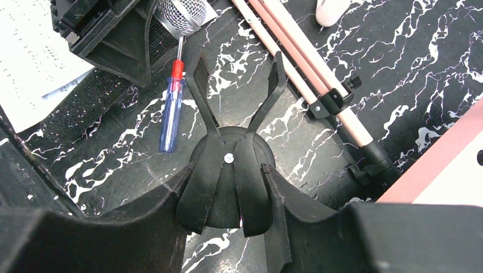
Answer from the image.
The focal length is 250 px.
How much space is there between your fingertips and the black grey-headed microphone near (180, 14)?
I estimate 171mm.
